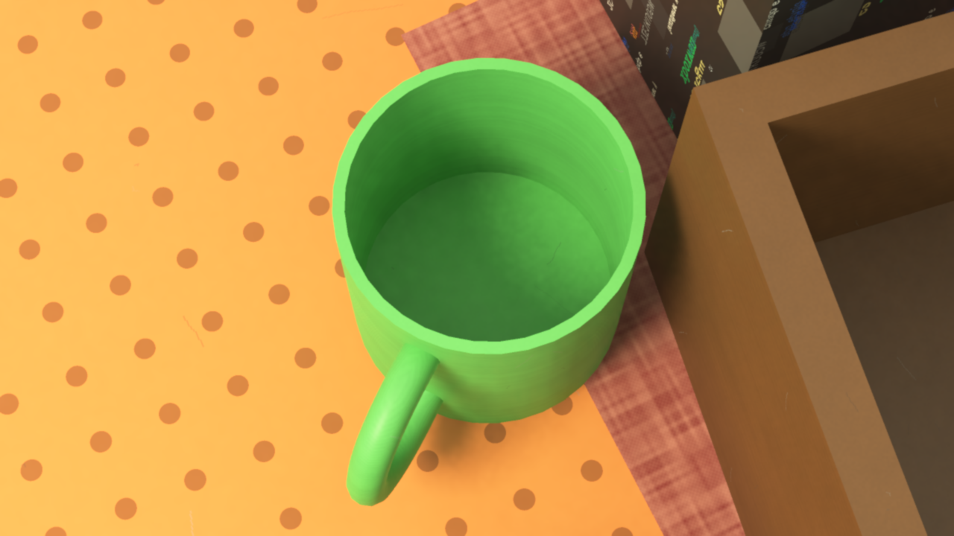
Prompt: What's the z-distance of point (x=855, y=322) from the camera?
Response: 495 mm

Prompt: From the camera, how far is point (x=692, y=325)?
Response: 468 mm

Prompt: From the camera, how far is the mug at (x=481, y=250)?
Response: 500 mm

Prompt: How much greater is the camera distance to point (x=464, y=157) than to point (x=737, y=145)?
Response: 108 mm

